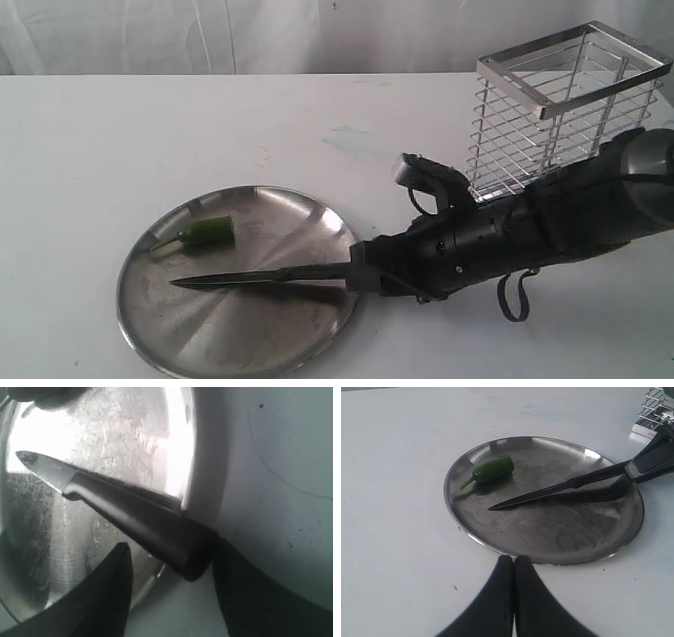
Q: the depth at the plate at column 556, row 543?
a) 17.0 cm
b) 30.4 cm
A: b) 30.4 cm
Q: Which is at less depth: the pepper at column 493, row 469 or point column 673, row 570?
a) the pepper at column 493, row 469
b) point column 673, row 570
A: b) point column 673, row 570
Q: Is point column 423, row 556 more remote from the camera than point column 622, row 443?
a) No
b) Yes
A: a) No
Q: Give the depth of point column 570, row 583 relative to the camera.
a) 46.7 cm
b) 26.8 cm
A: b) 26.8 cm
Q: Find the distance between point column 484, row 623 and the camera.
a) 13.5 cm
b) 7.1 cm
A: b) 7.1 cm
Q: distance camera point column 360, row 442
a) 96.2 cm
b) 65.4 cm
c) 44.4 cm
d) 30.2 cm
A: c) 44.4 cm
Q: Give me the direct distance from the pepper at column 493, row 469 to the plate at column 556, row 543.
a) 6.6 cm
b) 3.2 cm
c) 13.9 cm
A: c) 13.9 cm
